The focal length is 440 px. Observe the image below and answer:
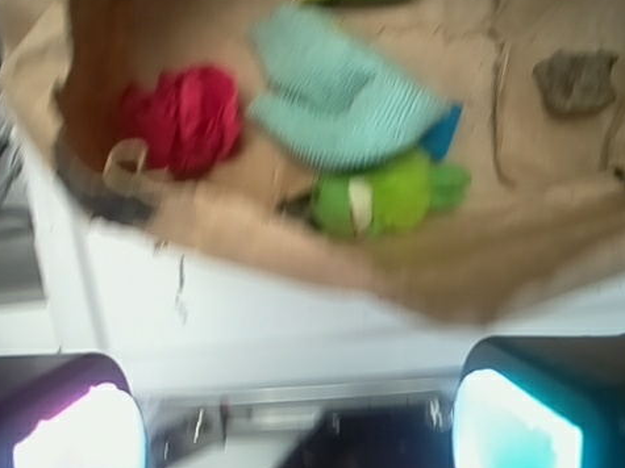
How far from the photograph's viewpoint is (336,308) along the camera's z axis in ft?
0.84

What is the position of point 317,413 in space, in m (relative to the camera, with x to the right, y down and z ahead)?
(0.003, 0.108, 0.260)

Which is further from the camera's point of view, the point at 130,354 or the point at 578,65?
the point at 130,354

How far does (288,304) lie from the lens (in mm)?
259

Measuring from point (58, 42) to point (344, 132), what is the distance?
121mm

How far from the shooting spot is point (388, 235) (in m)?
0.23

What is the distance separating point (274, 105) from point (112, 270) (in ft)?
0.48

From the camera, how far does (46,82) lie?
12.9cm

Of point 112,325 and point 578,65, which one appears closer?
point 578,65

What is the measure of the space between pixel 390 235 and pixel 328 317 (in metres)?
0.06

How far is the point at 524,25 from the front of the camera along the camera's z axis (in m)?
0.24

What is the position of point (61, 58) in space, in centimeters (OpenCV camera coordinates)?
(-8.2, -5.8, 13.2)

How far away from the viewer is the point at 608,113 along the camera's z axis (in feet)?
0.78

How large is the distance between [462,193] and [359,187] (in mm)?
55

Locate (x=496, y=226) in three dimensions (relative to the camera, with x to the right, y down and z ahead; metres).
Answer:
(0.099, -0.004, 0.237)

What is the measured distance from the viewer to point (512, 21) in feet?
0.78

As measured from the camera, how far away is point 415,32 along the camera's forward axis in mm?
245

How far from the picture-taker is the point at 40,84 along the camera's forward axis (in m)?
0.13

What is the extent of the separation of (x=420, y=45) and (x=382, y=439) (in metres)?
0.23

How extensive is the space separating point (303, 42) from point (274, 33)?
0.074ft

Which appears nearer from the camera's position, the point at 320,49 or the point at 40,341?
the point at 320,49
